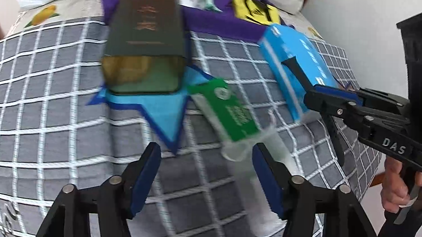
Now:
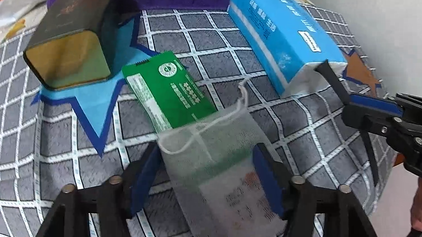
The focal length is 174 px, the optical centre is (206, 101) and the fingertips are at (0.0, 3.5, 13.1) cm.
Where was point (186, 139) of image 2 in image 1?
[242, 150]
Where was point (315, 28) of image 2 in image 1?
[324, 70]
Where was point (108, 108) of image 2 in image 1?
[177, 118]
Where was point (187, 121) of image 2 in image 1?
[241, 136]
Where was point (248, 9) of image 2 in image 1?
[280, 50]
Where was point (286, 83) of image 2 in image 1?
[302, 112]
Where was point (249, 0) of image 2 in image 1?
[282, 43]
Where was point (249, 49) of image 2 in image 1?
[275, 81]
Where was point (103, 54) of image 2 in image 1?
[177, 74]
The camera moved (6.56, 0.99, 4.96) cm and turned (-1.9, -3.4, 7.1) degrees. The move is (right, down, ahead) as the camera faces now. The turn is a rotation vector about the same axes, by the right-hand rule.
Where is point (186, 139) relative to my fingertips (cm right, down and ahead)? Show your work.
Same point in image 1: (242, 150)
Lens distortion: small
With the camera's turn undone = (242, 150) rotated by (1.9, 3.4, -7.1) degrees = (258, 139)
Parallax in x = 258 - 186 = 72 px
Pixels from centre = 258 - 206 = 52 px
Depth = (focal length * move right - pixels from centre * move ahead) / parallax = (174 * 6.56 - 52 * 4.96) / 72 = (1141.44 - 257.92) / 72 = 883.52 / 72 = 12.3 cm
Right of the camera = (x - centre x) * depth / focal length = (186 - 206) * 12.3 / 174 = -1.4 cm
Down from the camera = (y - centre y) * depth / focal length = (139 - 101) * 12.3 / 174 = 2.7 cm
From the fingertips = (right, down, depth) - fingertips = (-1.4, 2.7, 12.3) - (0.0, 3.5, 13.1) = (-1.4, -0.8, -0.8) cm
Is that point where the fingertips would close? yes
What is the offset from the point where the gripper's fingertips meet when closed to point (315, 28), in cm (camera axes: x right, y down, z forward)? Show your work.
Same point in image 1: (324, 70)
Lens distortion: too large to triangulate
Depth by eye ≈ 15.2 cm
Right of the camera ≈ 12.0 cm
Down from the camera ≈ -8.0 cm
From the fingertips = (right, down, depth) - fingertips = (12.0, -8.0, 15.2) - (0.0, 3.5, 13.1) = (12.0, -11.5, 2.1) cm
Is that point where the fingertips would close? no
